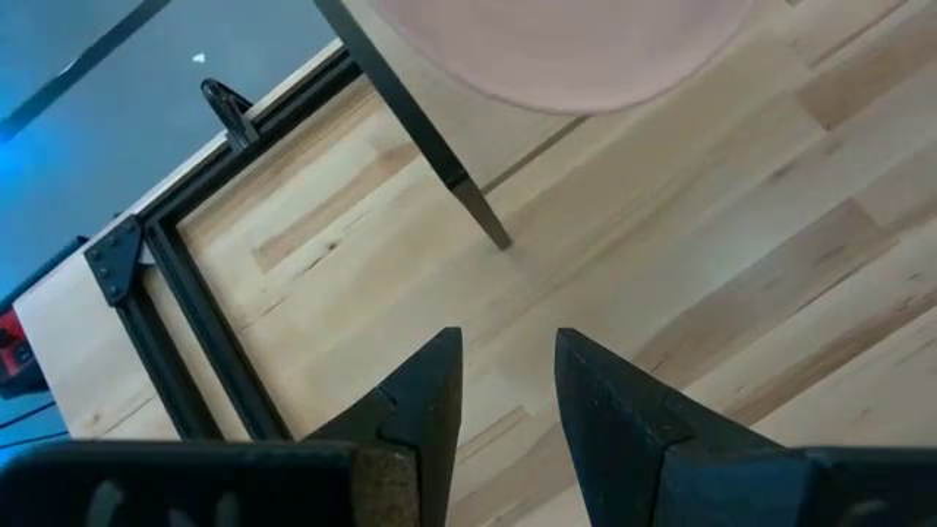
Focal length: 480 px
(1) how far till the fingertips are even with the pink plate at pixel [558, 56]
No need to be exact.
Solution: 10 centimeters
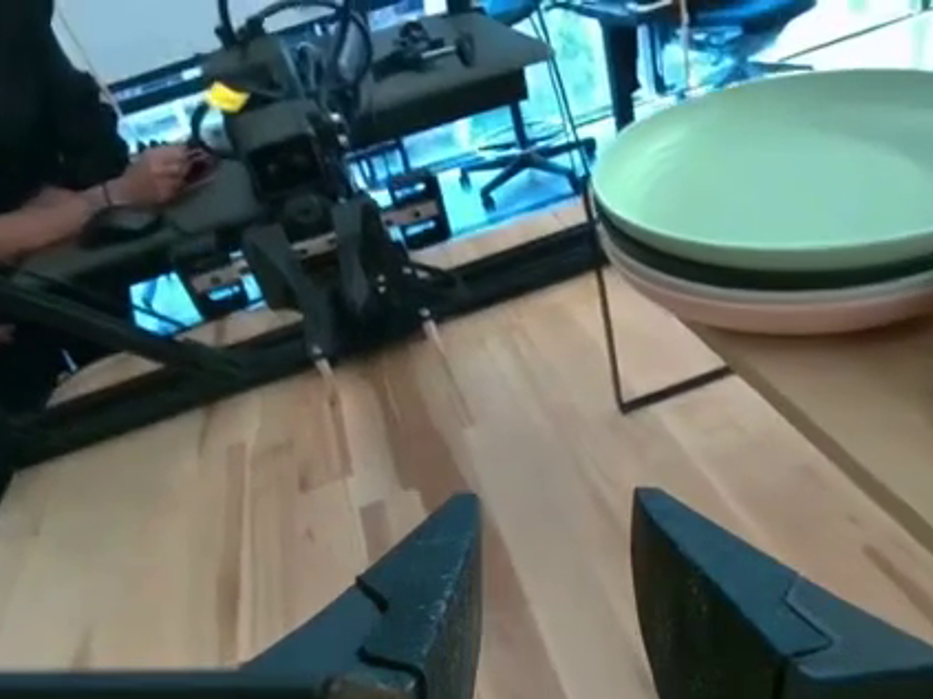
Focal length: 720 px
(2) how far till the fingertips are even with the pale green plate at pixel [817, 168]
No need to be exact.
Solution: 29 centimeters
